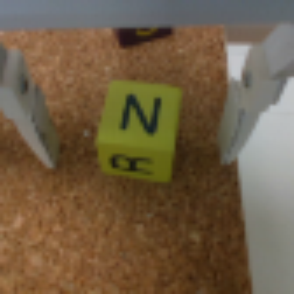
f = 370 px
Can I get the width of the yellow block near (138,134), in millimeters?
~31mm.
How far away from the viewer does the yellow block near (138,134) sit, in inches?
~6.3in.
